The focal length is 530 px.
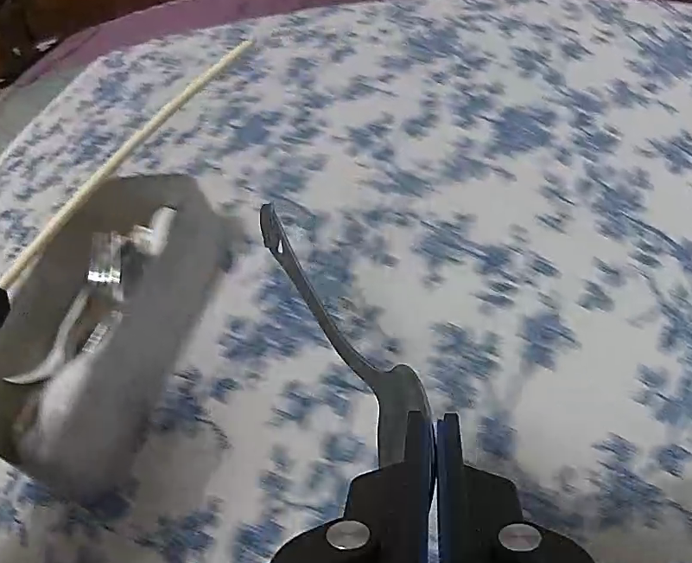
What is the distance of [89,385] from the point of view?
249mm

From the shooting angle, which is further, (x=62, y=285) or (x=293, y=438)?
(x=62, y=285)

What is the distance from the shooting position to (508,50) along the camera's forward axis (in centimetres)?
44.3

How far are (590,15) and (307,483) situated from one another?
1.684ft

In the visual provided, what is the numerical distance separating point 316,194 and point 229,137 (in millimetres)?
141

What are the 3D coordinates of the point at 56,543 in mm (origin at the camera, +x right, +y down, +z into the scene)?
(-176, 147, 251)

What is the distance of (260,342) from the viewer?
0.302m

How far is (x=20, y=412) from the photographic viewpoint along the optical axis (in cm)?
31.9

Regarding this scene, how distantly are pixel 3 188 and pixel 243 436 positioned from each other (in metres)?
0.545

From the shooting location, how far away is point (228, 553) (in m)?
0.226

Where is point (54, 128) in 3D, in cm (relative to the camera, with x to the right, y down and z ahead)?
(-41.5, -21.2, 64.6)

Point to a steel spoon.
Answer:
(314, 304)

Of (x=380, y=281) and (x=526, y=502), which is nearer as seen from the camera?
(x=526, y=502)

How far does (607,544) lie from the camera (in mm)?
180

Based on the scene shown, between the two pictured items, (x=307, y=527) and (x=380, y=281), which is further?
(x=380, y=281)

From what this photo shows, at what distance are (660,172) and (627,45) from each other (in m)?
0.195

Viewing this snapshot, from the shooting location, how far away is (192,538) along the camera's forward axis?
0.235 m

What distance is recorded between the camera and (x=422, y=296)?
0.290m
